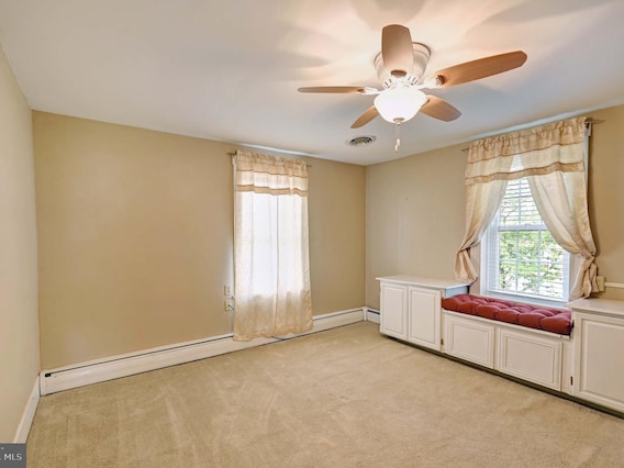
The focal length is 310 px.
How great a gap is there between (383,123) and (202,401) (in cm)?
297

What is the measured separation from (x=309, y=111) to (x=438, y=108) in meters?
1.11

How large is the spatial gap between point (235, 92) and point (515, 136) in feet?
9.15

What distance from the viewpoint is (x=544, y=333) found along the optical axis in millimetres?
2658

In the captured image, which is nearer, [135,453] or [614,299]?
[135,453]

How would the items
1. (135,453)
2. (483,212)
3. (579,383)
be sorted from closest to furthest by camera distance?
1. (135,453)
2. (579,383)
3. (483,212)

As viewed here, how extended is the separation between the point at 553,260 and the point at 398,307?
64.5 inches

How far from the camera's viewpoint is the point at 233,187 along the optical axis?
143 inches

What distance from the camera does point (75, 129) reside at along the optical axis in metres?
2.73

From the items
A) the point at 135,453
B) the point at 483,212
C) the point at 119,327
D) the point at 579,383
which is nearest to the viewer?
the point at 135,453

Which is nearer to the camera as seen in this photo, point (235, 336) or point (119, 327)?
point (119, 327)

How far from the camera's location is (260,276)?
377 cm

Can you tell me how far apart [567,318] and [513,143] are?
1.72 meters

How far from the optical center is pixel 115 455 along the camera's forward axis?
186cm

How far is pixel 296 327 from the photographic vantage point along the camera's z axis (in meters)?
4.02

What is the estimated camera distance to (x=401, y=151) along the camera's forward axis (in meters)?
4.12

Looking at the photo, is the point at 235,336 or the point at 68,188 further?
the point at 235,336

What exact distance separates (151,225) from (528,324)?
11.9ft

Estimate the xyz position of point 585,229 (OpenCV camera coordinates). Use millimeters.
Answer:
(2392, -43, 2800)

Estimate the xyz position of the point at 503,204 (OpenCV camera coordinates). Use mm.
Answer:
(2108, -321, 3486)

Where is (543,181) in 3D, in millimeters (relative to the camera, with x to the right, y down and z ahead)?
(2202, -498, 3030)

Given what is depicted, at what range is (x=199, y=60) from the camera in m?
1.90

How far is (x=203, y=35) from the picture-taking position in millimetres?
1657
